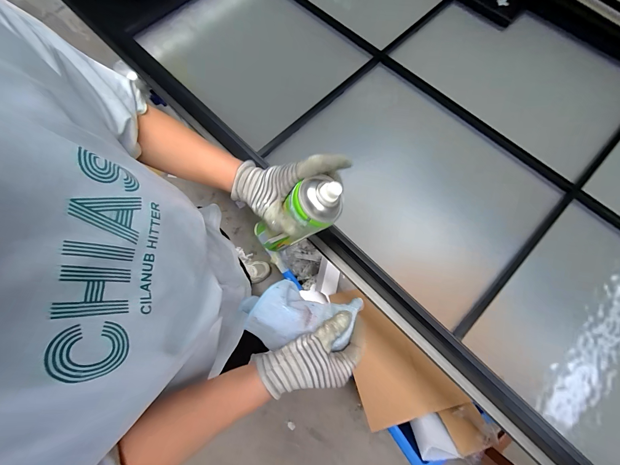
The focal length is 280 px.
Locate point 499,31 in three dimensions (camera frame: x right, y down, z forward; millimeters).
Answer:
(469, -498, 686)

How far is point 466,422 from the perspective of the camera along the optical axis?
2.271ft

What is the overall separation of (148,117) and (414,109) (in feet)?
1.78

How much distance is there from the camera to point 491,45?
27.22 inches

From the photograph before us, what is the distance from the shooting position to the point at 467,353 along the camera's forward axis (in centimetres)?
43.8

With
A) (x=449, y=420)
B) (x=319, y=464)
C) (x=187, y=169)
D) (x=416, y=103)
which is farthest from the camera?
(x=319, y=464)

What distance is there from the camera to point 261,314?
35.6 cm

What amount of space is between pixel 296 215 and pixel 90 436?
26.6cm

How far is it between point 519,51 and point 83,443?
101.4 centimetres

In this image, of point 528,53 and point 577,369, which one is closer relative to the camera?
point 577,369

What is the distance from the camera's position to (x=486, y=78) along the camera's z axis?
69.6 cm

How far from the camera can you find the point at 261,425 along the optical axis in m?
1.23

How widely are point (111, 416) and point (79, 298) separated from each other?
108 mm

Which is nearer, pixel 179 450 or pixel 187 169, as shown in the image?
pixel 179 450

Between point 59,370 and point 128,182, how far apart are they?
15.8cm

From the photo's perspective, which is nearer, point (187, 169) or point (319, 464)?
point (187, 169)

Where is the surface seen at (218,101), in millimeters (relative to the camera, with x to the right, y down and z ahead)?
(-284, -405, 857)

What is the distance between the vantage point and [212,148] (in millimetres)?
381

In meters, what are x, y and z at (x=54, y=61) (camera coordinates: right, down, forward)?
(-0.217, -0.145, 0.235)

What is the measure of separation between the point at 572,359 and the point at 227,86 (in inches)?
39.43

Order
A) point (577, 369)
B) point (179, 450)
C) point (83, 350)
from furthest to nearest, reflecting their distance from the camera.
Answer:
point (577, 369), point (179, 450), point (83, 350)

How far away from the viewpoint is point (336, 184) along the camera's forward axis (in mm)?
313

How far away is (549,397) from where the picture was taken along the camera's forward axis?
42.5 centimetres
